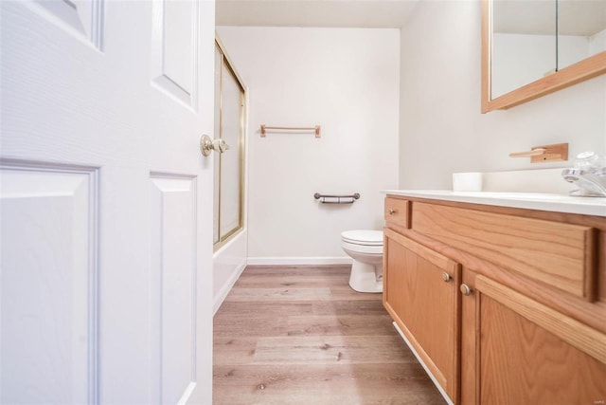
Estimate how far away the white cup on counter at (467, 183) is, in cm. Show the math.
Edges: (452, 181), (482, 181)
True size ~ 15.2 cm
Size in the image = 482 - 452 = 30 px
Focal length ~ 230 px
Distance from the camera = focal length * true size / size in the image = 230 * 15.2 / 30 = 116.5 cm
